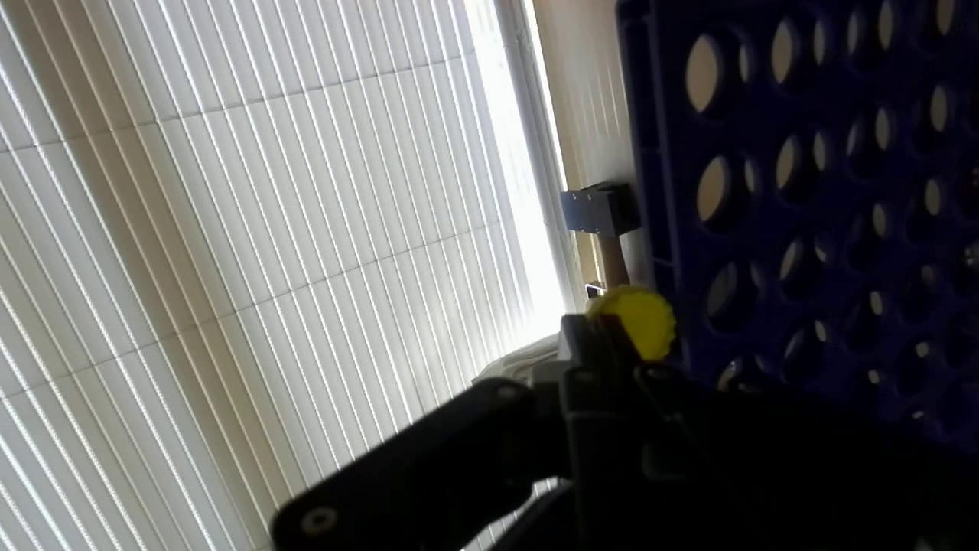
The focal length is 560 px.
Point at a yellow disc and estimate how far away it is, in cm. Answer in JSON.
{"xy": [640, 307], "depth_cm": 16.8}
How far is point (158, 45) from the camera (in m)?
0.547
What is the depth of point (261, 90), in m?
0.591
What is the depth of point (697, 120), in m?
0.158
